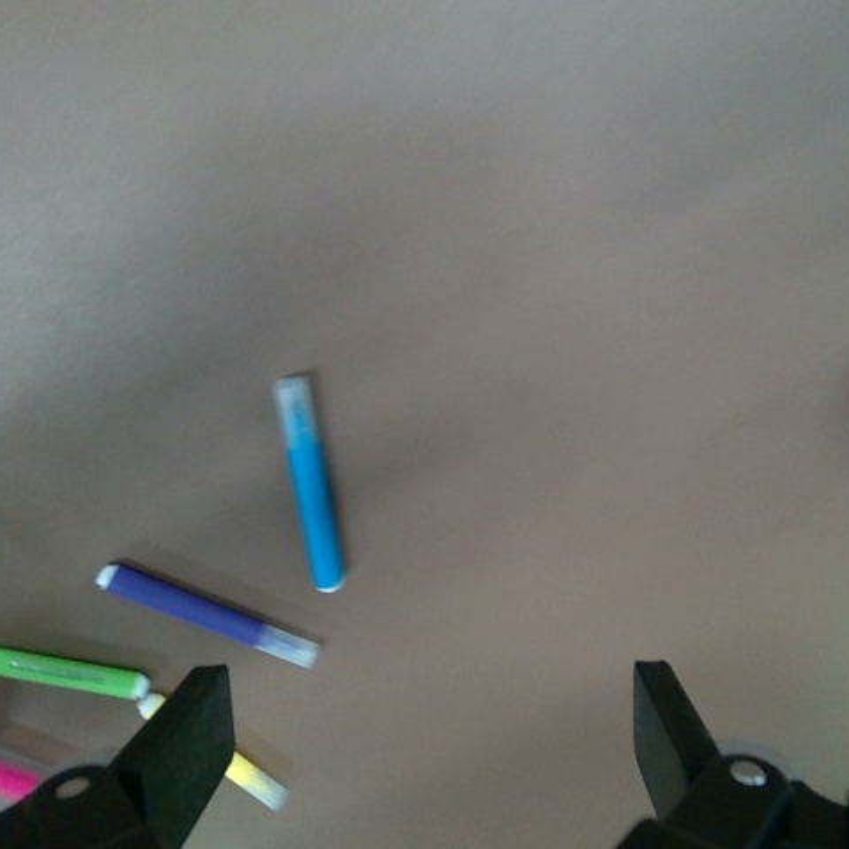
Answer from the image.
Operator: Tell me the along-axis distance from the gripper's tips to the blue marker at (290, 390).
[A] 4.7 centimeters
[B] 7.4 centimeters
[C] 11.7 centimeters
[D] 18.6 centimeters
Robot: [D] 18.6 centimeters
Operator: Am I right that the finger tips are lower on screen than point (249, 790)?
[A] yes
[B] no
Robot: [B] no
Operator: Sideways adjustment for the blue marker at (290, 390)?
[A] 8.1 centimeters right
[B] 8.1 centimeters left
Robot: [B] 8.1 centimeters left
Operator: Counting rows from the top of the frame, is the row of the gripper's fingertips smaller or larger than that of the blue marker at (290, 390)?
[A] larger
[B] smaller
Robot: [A] larger
